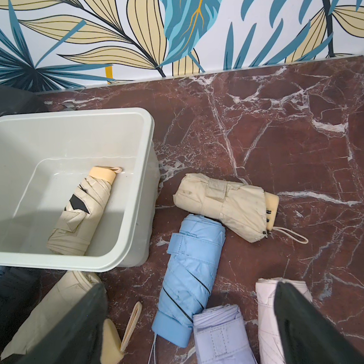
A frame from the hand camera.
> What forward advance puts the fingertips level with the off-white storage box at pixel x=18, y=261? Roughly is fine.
~0.11 m
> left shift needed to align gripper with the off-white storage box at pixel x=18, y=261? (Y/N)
Y
